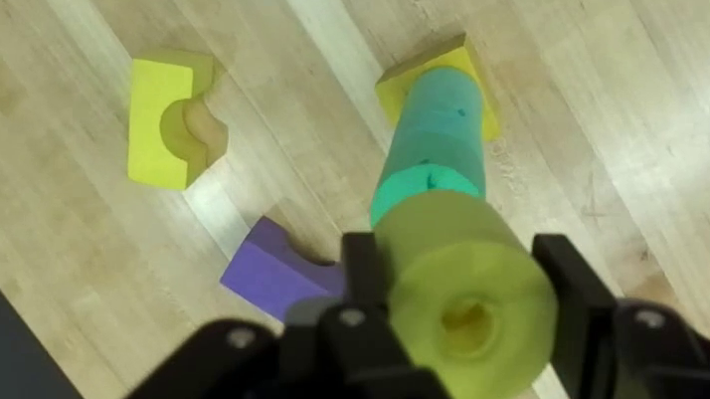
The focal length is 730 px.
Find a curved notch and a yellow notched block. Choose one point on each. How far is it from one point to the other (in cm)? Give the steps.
Curved notch: pixel (280, 270), depth ~ 44.2 cm
Yellow notched block: pixel (157, 125), depth ~ 42.5 cm
Offset across the image ~ 11.1 cm
Depth offset = 44.2 - 42.5 = 1.7 cm
Straight-line distance = sqrt(offset across the image**2 + depth offset**2) = sqrt(11.1**2 + 1.7**2) = 11.2 cm
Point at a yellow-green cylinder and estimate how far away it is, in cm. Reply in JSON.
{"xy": [470, 329], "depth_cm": 15.2}
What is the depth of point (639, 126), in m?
0.41
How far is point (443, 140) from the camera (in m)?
0.26
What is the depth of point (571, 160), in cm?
42.1
